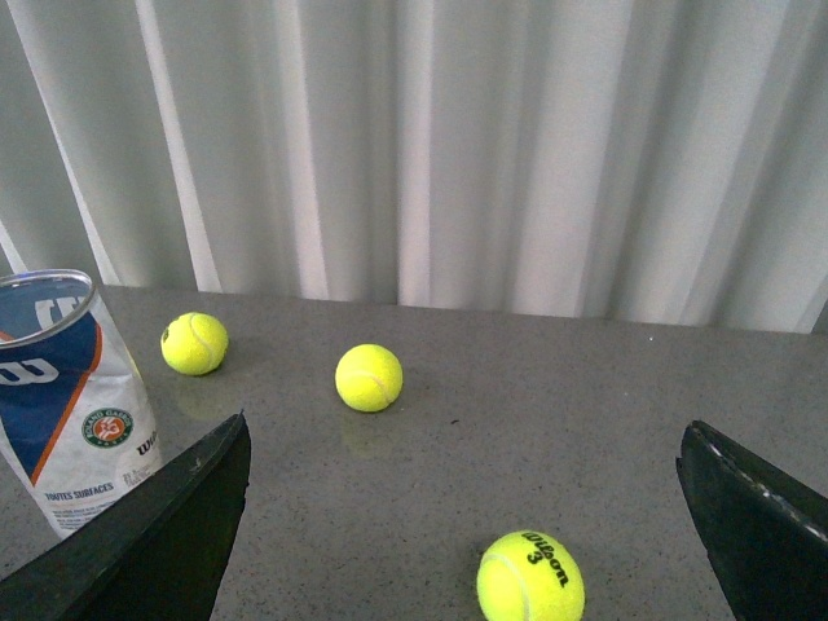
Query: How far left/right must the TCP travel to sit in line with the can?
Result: 20.7 cm to the left
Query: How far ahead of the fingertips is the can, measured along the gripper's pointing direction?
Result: 15.1 cm
